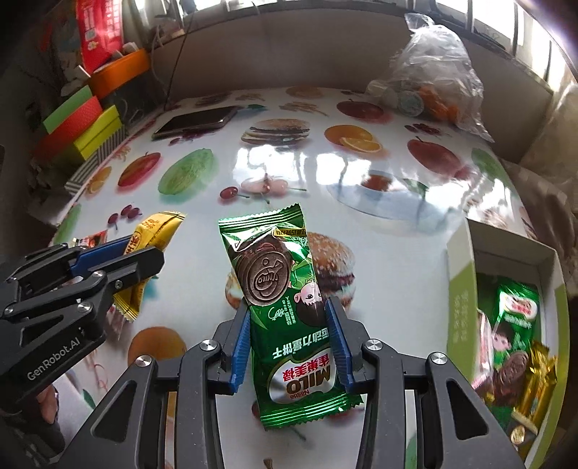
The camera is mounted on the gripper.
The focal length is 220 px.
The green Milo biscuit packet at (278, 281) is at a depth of 11.5 cm.
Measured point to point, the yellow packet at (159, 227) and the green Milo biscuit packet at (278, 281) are 8.5 cm apart.
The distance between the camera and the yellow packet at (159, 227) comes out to 12.6 cm.
